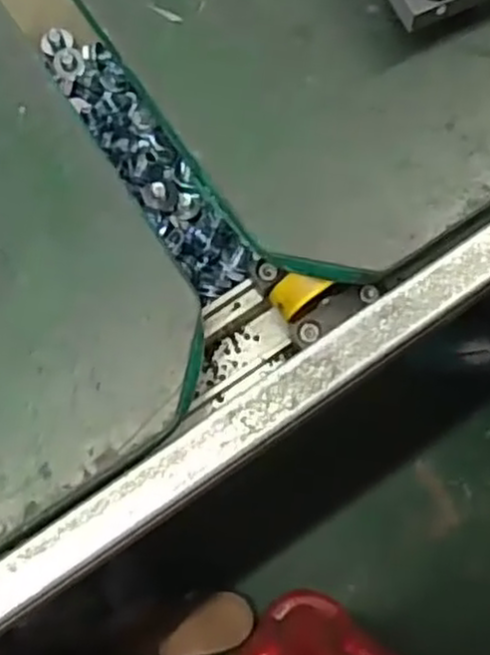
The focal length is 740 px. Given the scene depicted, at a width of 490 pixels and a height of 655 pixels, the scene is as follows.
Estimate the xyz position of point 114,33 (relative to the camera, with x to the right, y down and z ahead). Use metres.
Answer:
(-0.065, -0.145, 0.361)

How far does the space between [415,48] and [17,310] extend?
0.748ft

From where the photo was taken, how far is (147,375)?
32.3 cm

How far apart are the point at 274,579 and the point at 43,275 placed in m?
0.793

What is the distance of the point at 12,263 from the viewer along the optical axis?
0.335 m

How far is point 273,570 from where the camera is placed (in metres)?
1.021

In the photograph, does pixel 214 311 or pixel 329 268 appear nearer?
pixel 329 268

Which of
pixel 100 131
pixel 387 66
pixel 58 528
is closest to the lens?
pixel 58 528

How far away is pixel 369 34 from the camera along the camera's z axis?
35.9 centimetres

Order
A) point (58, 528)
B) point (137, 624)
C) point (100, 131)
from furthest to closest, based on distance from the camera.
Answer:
point (137, 624)
point (100, 131)
point (58, 528)

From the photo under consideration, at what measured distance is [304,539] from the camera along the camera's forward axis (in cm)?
103.9

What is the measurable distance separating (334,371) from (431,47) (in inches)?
6.67

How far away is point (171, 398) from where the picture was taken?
0.321m

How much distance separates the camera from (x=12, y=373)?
1.066 feet

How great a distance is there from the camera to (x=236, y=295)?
0.383 meters

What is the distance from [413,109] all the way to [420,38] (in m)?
0.039

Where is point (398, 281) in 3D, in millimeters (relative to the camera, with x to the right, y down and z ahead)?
(70, -21, 338)

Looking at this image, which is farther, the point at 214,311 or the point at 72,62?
the point at 72,62

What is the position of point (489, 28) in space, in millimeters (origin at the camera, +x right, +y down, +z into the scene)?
(121, -148, 361)

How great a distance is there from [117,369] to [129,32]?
0.549 ft

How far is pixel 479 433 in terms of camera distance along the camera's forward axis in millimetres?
1065

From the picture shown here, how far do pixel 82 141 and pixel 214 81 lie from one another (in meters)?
0.070

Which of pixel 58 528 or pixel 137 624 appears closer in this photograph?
pixel 58 528
